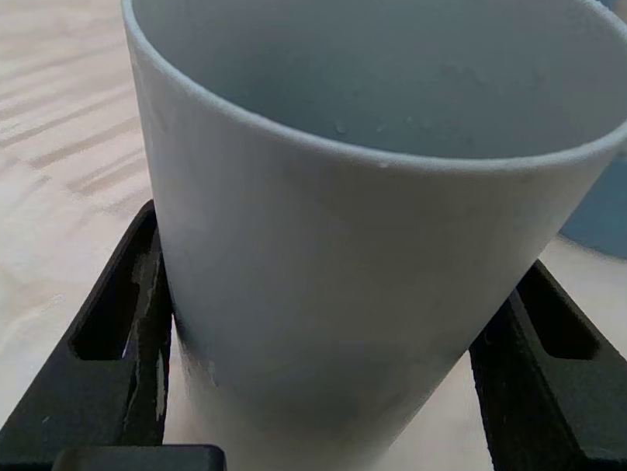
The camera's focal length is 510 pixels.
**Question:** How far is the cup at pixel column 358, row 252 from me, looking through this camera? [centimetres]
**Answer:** 6.9 centimetres

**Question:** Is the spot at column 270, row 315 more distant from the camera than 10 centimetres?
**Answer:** No

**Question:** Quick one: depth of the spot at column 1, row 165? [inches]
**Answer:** 8.6 inches

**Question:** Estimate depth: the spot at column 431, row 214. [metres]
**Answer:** 0.064 metres

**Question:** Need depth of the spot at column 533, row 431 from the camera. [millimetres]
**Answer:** 90 millimetres

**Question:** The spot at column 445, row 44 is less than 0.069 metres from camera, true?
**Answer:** No

